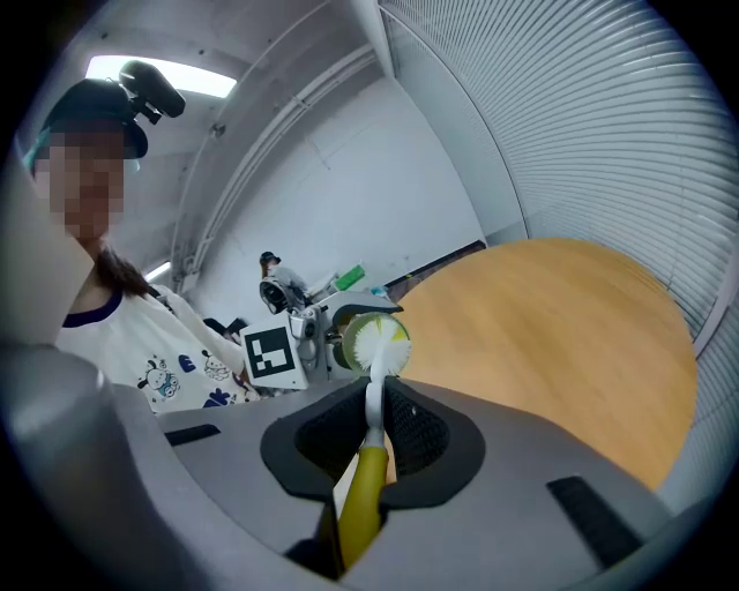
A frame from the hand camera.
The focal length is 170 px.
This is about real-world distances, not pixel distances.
[request] Please compute the straight-line distance between pixel (254, 274) and pixel (491, 348). Reply in plain English.
[reply] 3.62 meters or so.
[request] how far pixel (462, 169) from pixel (482, 187)
Reply in plain English.
[reply] Straight line: 0.35 meters.
[request] Give the depth of pixel (402, 165) relative to the camera. Reply in plain English.
[reply] It's roughly 1.69 meters from the lens.
